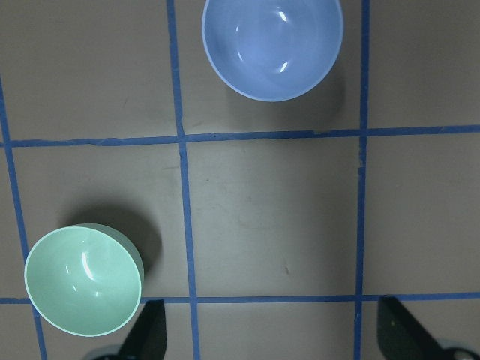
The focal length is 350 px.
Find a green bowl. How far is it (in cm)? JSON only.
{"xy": [84, 269], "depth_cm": 50.0}
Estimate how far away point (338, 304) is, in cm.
50.7
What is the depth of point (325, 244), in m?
0.489
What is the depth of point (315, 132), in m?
0.459
